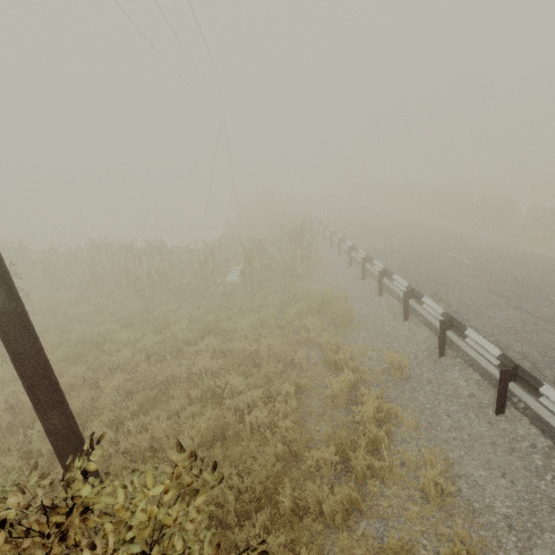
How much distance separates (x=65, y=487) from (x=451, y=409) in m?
5.68

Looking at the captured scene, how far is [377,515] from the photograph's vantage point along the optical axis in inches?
170

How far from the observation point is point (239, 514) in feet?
15.4

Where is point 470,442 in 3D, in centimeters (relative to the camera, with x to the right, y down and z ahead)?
(295, 252, 525)

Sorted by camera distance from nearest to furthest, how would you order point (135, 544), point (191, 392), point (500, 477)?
point (135, 544) < point (500, 477) < point (191, 392)

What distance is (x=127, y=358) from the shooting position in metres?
8.61

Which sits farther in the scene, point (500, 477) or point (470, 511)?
point (500, 477)

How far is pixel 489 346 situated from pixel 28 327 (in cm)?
679

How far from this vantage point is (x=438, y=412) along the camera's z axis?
19.6ft

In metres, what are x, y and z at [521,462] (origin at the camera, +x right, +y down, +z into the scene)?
(3.44, 2.61, 4.78)

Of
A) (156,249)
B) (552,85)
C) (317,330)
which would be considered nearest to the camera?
(317,330)

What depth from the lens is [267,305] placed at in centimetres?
1216

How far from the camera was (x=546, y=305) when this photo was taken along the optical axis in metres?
9.03

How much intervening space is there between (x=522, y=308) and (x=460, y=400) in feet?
14.5

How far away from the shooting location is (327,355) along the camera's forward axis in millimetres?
8076

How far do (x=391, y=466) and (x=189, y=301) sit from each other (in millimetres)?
9083

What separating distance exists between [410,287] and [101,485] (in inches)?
334

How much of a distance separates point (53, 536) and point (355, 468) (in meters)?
3.62

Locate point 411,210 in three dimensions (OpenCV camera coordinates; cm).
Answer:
(1190, -592, 3134)

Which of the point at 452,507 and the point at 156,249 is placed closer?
the point at 452,507

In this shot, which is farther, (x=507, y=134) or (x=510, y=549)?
(x=507, y=134)
